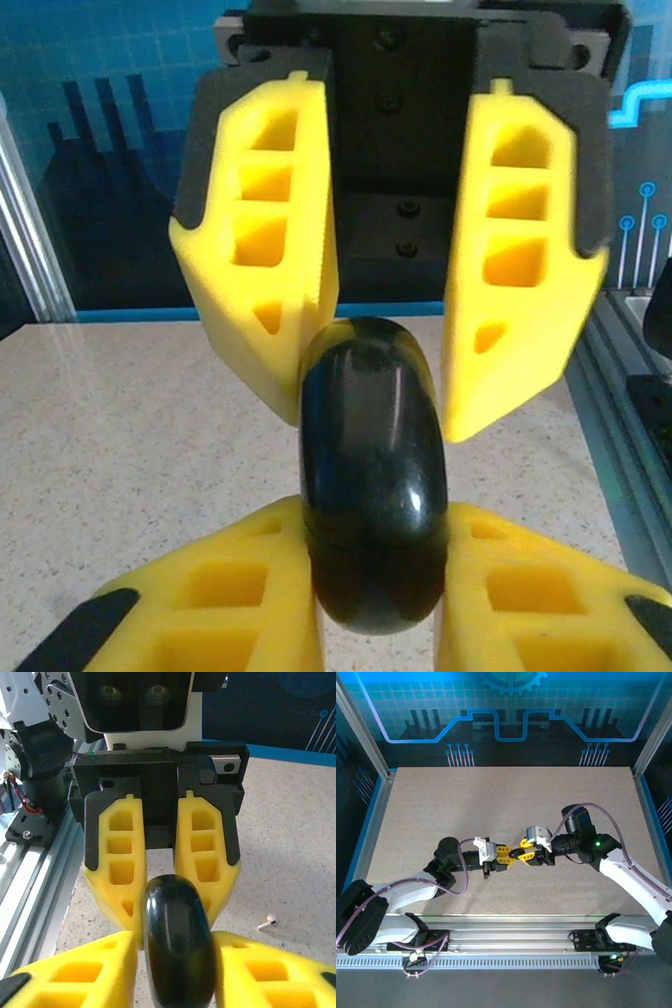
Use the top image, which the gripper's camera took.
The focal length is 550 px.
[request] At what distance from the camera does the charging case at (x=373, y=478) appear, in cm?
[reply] 6.7 centimeters
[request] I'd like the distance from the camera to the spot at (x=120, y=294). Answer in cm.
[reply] 81.9 centimeters
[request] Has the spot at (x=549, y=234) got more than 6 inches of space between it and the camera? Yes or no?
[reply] No
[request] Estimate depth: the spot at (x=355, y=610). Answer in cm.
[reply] 7.1 centimeters
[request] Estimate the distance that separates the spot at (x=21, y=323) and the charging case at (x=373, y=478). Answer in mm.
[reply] 854 millimeters
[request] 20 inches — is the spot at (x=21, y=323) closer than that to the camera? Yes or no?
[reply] No
